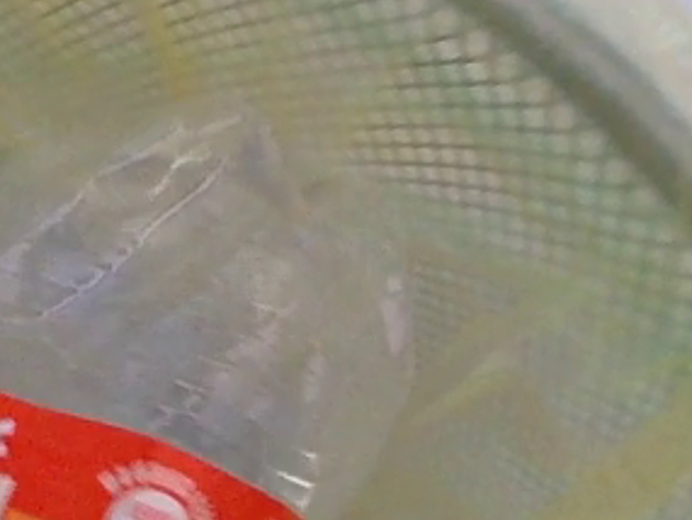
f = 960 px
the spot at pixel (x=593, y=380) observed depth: 13.6 cm.
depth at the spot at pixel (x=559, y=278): 13.2 cm.
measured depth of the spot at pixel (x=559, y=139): 11.6 cm.
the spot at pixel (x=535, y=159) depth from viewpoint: 12.1 cm.
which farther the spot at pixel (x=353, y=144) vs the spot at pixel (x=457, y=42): The spot at pixel (x=353, y=144).
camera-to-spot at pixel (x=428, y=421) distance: 17.2 cm.
